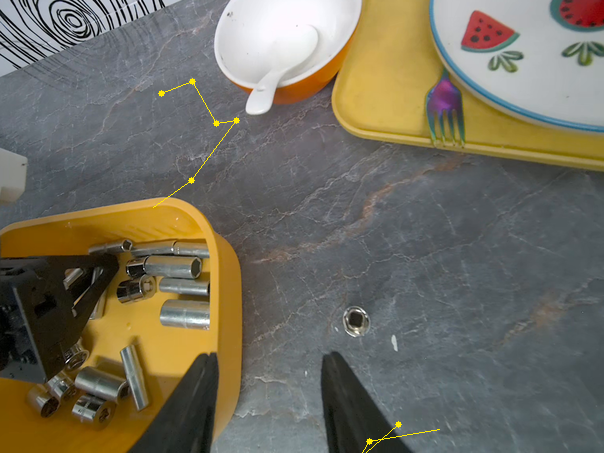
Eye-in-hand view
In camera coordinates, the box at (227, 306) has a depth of 16.7 centimetres.
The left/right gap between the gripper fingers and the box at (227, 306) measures 2.6 centimetres to the left.
